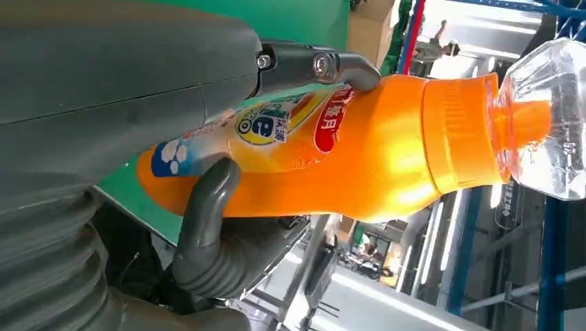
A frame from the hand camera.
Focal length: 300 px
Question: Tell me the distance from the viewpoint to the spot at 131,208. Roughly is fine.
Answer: roughly 33 cm

